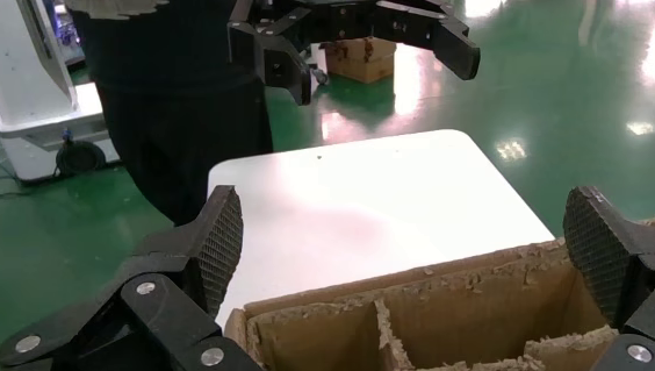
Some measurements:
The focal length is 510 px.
1. Let me know the depth of the spot at [566, 159]. Report lengths in feet.
6.8ft
2. 10ft — is the spot at [342, 104] closer than that to the camera?
yes
3. between the spot at [7, 192] and the spot at [599, 337] which is further from camera
the spot at [7, 192]
4. how far apart the spot at [599, 337] and the spot at [515, 162]
Report lengths in feet.
6.1ft
5. Distance of the spot at [7, 192] relative to the spot at [35, 119], in feet?
1.1ft
